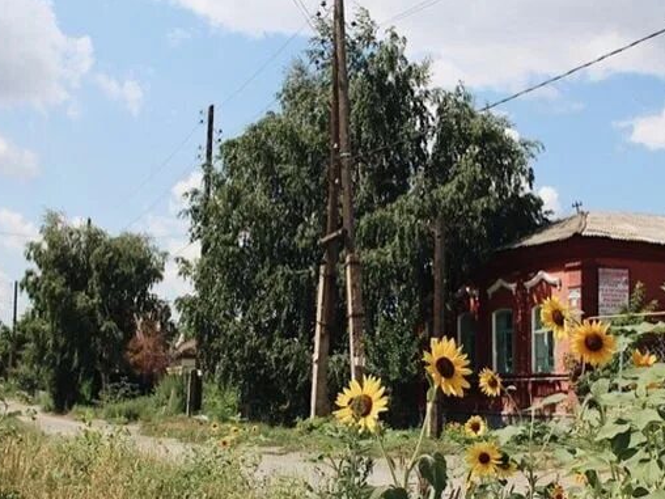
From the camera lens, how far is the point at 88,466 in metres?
8.66

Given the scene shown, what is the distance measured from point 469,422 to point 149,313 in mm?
41562

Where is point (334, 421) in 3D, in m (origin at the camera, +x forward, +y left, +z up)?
(3.65, -0.01, -0.57)

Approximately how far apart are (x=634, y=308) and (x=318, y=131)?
988 centimetres

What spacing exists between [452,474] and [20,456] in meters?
5.44

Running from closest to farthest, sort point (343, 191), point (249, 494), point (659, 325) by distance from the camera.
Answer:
point (659, 325)
point (249, 494)
point (343, 191)

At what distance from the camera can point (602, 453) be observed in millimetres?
3110

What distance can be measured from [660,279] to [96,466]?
17.8 m

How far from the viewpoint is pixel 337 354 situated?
24.9 metres

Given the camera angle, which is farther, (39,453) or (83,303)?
(83,303)

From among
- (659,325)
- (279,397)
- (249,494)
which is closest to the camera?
(659,325)

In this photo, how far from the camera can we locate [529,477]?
340cm

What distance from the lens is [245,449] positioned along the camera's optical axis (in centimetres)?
906

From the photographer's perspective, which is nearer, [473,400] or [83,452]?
[83,452]

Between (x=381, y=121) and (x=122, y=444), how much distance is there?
17.3m

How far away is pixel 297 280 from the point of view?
2590cm

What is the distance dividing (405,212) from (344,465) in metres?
21.4

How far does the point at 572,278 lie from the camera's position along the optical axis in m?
23.1

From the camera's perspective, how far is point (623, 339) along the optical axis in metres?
3.50

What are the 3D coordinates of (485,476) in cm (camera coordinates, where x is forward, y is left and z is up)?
(331, -46, -69)

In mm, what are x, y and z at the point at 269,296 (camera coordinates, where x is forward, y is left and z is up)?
(26048, 1501, -1118)

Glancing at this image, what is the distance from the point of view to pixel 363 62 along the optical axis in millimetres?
26017
